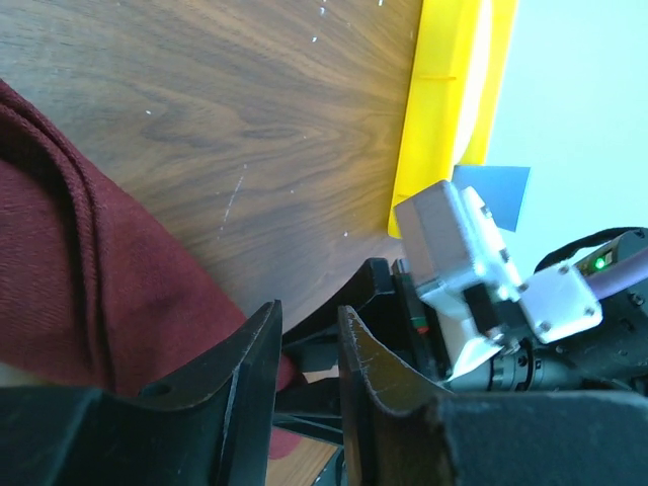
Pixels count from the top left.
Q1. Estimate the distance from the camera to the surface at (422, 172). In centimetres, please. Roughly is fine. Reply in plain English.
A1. About 42 cm.

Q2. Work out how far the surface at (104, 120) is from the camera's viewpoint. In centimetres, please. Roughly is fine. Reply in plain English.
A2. Approximately 15 cm.

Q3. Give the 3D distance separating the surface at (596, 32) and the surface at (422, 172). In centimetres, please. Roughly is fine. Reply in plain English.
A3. I get 41 cm.

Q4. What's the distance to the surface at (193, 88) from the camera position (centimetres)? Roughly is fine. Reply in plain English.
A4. It's about 18 cm away.

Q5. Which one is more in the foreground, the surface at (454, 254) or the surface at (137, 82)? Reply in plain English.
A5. The closer one is the surface at (454, 254).

